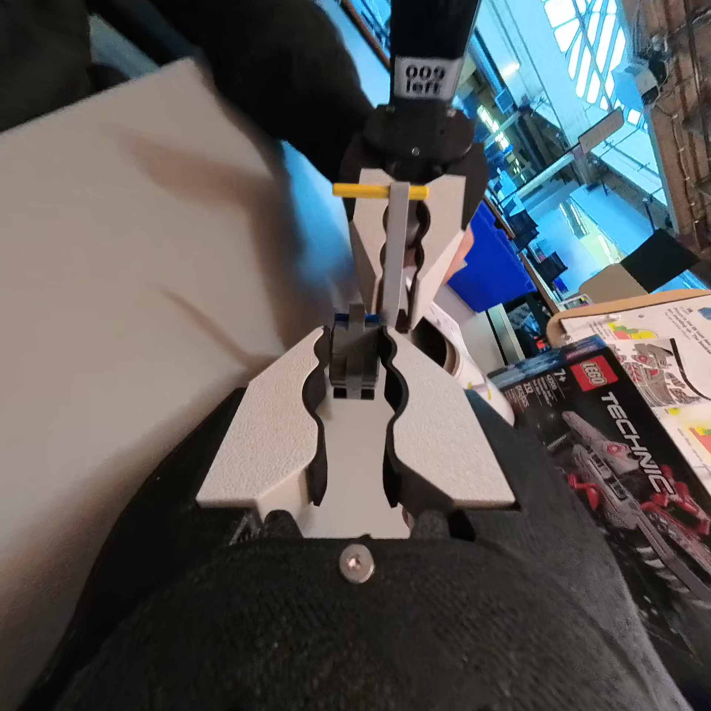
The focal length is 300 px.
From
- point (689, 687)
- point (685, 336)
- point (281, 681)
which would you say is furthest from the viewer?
point (685, 336)

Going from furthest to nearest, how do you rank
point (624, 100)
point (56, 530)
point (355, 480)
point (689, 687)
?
1. point (624, 100)
2. point (689, 687)
3. point (355, 480)
4. point (56, 530)

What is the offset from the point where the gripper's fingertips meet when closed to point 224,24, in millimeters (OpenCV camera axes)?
(-111, -265, 99)

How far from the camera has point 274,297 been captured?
0.649 feet

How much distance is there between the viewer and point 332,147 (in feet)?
0.901

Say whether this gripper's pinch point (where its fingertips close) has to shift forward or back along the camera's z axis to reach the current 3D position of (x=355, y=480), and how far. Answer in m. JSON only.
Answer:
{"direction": "forward", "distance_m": 0.021}

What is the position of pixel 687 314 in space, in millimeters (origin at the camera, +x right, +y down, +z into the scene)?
(472, -58, 425)

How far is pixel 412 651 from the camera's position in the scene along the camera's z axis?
0.041 meters

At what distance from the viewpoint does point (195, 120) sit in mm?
226

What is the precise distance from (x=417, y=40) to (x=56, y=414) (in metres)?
0.243

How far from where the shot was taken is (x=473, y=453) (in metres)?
0.073

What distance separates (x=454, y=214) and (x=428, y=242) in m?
0.026

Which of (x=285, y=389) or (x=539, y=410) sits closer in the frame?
(x=285, y=389)

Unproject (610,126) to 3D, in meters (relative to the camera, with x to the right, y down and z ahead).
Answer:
(2.312, -2.071, 2.701)

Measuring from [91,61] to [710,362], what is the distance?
0.678 metres

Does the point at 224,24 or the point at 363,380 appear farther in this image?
the point at 224,24

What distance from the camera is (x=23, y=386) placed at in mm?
96

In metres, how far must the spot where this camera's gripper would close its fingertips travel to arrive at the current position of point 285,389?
0.068

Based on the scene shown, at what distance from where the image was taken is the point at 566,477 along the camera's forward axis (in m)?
0.287

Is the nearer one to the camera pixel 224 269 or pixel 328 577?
pixel 328 577

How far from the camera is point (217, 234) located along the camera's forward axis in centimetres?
18.8

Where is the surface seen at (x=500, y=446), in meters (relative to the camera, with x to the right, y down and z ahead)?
(0.036, 0.023, 0.075)

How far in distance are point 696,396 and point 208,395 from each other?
523 mm

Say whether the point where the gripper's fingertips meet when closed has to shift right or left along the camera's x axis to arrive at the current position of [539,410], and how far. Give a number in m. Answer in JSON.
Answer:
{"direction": "right", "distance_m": 0.198}

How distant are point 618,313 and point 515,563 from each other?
57.2 centimetres

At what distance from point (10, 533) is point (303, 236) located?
239 millimetres

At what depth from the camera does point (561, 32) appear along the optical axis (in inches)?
179.61
